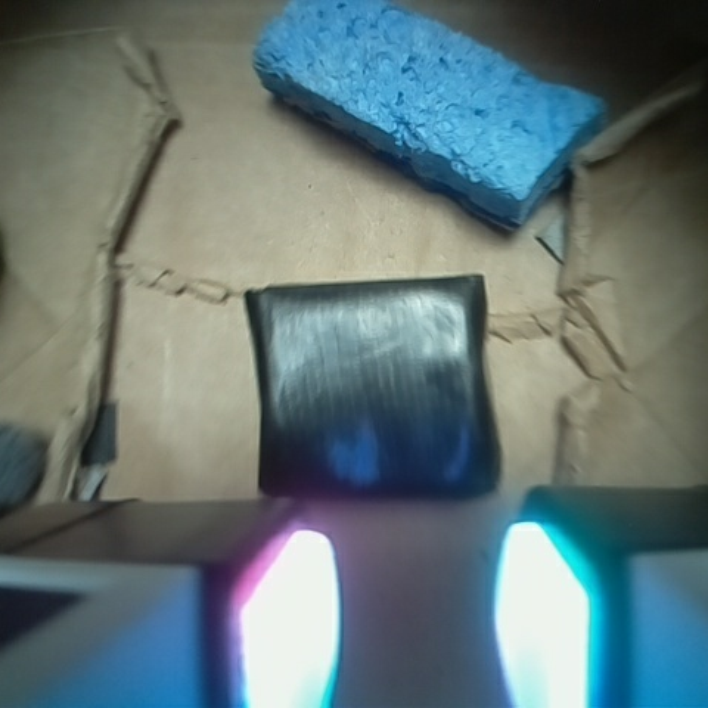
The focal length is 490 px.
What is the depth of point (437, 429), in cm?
9.1
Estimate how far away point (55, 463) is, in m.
0.10
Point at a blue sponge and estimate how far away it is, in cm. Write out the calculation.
Pixel: (488, 133)
Opposite edges: (392, 160), (456, 32)
Apparent size = sqrt((456 - 392)^2 + (160 - 32)^2) = 143 px
Real size ≈ 2.8 cm
Distance = focal length * real size / apparent size = 490 * 2.8 / 143 = 9.6 cm
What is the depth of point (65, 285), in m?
0.11
